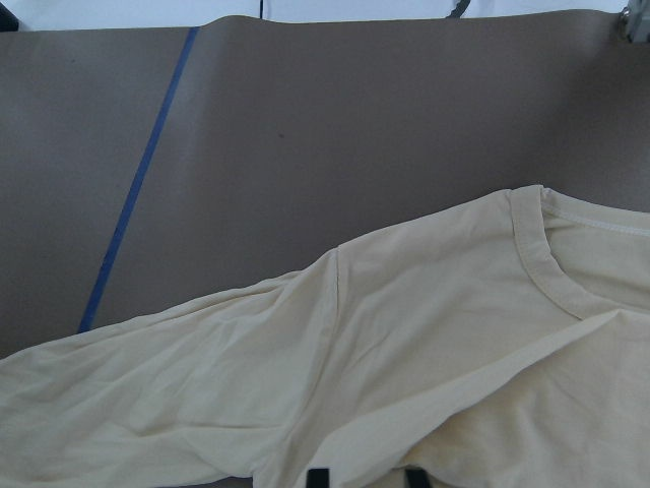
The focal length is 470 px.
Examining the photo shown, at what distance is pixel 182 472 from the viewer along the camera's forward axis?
0.994 ft

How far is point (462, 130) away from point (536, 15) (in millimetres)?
114

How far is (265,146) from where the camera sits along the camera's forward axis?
0.382 meters

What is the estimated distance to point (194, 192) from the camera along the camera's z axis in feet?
1.255

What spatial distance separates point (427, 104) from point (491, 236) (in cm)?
11.7

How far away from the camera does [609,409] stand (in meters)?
0.258

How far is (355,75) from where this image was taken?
0.385 m

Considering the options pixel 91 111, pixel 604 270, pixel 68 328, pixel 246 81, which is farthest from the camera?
pixel 91 111

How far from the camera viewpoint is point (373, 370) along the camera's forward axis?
298 millimetres

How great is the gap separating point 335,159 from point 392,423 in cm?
19.3

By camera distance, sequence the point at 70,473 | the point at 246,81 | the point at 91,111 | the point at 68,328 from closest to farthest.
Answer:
the point at 70,473 < the point at 68,328 < the point at 246,81 < the point at 91,111

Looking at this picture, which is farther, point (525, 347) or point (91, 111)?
point (91, 111)

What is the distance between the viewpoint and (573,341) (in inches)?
10.84

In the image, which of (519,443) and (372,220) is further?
(372,220)

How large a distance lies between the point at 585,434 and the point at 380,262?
15.4 cm

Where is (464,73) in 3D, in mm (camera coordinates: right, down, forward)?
(106, -129, 360)

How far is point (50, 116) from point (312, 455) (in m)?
0.403

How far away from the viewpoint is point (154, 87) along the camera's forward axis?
1.434 feet

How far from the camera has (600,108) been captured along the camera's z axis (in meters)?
0.323

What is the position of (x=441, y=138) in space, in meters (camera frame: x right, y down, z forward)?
(0.084, -0.076, 0.345)

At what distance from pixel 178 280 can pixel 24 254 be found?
155mm

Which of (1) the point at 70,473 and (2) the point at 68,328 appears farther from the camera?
(2) the point at 68,328

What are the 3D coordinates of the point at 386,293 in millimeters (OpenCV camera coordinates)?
(40, 34, 314)
